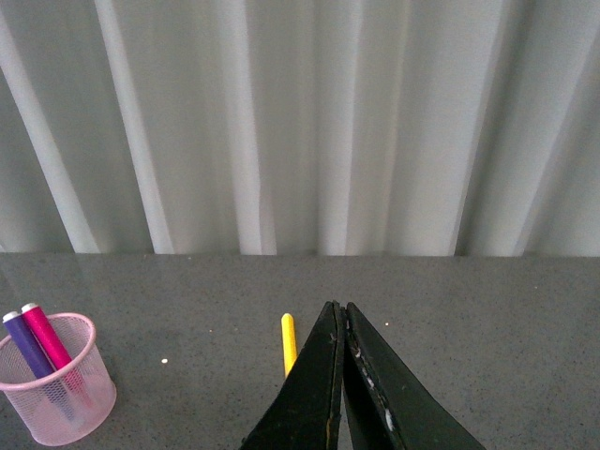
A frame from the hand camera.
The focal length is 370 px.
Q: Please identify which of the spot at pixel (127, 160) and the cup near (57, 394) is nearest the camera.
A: The cup near (57, 394), by the look of it.
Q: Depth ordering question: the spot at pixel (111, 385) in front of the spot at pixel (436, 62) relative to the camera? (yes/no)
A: Yes.
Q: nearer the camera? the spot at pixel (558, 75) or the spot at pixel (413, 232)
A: The spot at pixel (558, 75).
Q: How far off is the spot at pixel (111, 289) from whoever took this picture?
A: Approximately 57.3 cm.
